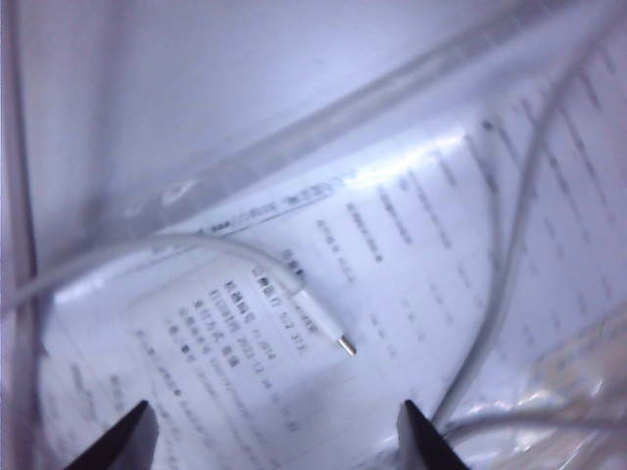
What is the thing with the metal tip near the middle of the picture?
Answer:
It is the connector end of a white cable.
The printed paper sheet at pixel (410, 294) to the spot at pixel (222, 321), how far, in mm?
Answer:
60
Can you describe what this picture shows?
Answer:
A close-up view shows pale cables lying over printed papers that seem to be under clear plastic, with two dark gripper tips at the bottom edge.
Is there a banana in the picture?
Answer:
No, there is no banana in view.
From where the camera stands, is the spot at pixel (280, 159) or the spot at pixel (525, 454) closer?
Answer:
spot at pixel (280, 159)
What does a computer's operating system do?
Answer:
It manages the computer's hardware and lets other programs run on it.
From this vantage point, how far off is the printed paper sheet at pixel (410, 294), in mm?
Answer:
143
